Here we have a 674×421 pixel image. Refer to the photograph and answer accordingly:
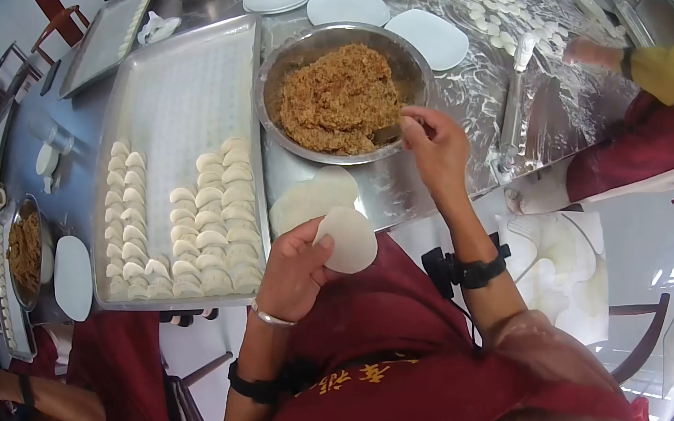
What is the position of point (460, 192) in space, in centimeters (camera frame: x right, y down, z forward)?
(14.2, -2.0, 30.7)

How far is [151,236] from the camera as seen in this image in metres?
0.44

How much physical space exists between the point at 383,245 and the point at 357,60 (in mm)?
331

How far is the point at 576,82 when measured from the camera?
20.15 inches

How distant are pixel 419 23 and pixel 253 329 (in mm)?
654

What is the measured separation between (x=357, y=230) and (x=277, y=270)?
98 millimetres

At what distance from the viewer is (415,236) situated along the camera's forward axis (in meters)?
1.07

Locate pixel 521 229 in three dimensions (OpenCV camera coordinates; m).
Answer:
(0.422, 0.050, 0.557)

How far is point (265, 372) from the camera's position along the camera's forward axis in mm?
284

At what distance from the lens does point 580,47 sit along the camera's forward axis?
361mm

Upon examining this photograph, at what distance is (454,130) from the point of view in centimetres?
30.1

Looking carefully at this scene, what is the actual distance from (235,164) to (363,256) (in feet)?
0.89

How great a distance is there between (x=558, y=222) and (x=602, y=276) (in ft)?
0.78

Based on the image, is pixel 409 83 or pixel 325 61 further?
pixel 409 83

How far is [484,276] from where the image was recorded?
30.2 centimetres

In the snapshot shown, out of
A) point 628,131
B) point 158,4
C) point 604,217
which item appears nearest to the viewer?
point 628,131

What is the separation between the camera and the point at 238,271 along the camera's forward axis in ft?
1.37

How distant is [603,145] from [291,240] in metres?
0.78

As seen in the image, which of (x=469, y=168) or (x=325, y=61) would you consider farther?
(x=469, y=168)

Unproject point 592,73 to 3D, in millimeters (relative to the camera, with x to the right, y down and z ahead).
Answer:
(760, -409, 522)

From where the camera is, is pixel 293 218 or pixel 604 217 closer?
pixel 293 218

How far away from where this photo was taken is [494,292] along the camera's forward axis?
300mm

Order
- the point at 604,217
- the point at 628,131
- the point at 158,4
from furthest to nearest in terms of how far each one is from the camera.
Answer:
1. the point at 604,217
2. the point at 158,4
3. the point at 628,131
